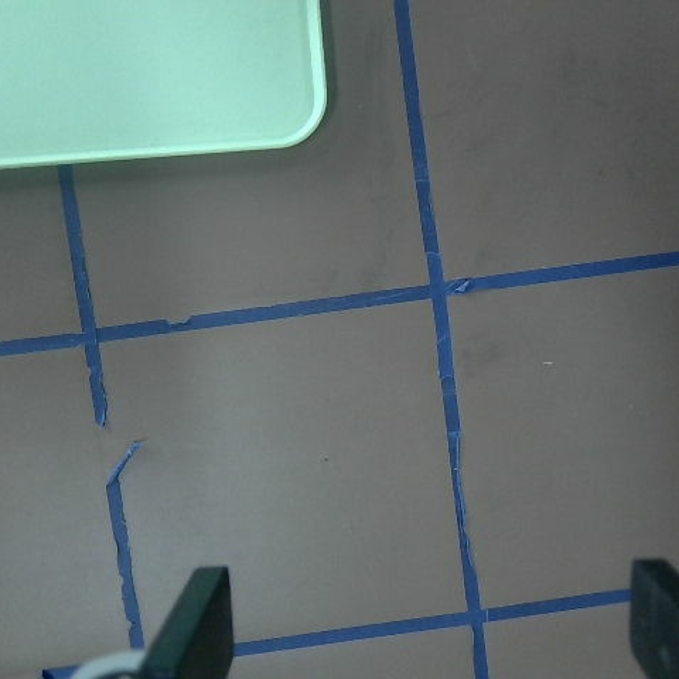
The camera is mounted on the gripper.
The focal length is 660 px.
For the fingertips to be even with the rectangular mint-green tray located at (108, 72), the arm must advance 30.2 centimetres.
In the wrist camera view, aligning the jaws with the rectangular mint-green tray located at (108, 72) takes a move of 19.6 centimetres to the left and 20.9 centimetres up.
